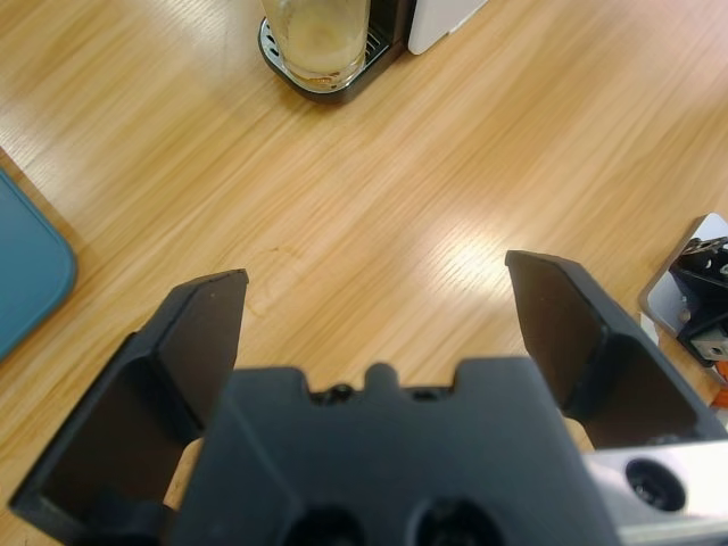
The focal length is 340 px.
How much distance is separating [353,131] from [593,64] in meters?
0.227

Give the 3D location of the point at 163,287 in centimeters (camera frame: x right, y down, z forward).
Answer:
(-15.6, -0.6, 25.3)

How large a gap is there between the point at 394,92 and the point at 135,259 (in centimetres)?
24.3

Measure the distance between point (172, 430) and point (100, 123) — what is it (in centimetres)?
29.2

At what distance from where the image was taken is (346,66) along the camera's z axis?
23.6cm

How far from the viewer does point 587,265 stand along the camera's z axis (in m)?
0.282

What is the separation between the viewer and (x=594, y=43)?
0.300 m

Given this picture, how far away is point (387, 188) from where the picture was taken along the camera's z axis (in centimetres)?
27.4

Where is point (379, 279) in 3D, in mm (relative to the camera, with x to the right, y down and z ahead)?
(6, -12, 267)

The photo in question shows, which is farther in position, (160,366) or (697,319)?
(697,319)

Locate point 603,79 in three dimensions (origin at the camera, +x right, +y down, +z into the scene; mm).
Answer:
(208, -193, 298)

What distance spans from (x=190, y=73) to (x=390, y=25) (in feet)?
0.531

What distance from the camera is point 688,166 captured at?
0.297 metres

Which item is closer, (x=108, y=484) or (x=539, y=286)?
(x=108, y=484)

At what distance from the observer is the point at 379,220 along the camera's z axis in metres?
0.271

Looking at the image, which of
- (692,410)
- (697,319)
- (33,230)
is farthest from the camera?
(697,319)

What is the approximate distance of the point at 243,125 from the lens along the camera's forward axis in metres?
0.268

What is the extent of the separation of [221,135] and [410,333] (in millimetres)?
216

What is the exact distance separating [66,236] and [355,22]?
0.255 meters

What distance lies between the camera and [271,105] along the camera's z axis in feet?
0.890

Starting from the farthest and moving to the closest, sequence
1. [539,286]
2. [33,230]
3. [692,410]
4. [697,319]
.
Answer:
[697,319] > [33,230] > [539,286] > [692,410]

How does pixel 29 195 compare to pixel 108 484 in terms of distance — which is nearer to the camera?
pixel 108 484

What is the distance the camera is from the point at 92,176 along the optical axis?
255mm
